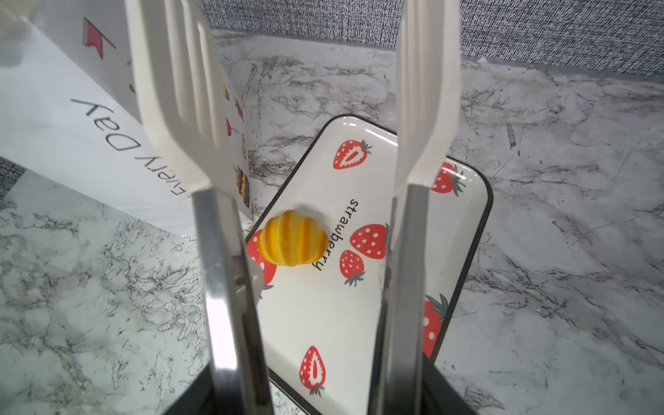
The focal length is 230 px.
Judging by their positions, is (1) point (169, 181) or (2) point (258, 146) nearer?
(1) point (169, 181)

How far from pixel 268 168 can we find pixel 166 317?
0.243 metres

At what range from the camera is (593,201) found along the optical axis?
318 millimetres

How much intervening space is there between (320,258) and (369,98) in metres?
0.285

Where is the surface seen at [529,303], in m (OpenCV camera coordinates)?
(0.251, 0.118, 0.281)

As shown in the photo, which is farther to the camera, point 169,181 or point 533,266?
point 533,266

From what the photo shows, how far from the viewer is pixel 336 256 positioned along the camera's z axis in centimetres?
32.0

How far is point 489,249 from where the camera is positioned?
0.307 m

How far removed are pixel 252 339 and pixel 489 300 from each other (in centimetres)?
32.7

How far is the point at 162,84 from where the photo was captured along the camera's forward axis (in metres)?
0.060

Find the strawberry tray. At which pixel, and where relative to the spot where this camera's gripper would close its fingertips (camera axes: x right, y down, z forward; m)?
[341,323], offset (0.026, 0.094, 0.193)

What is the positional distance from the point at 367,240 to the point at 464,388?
184mm

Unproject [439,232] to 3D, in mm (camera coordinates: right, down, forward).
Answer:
(161, 42, 319)

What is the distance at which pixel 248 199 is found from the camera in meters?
0.349

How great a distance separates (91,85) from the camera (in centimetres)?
13.7

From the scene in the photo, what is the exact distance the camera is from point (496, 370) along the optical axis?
259 mm

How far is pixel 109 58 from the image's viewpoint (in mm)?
142

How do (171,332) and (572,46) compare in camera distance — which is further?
(572,46)
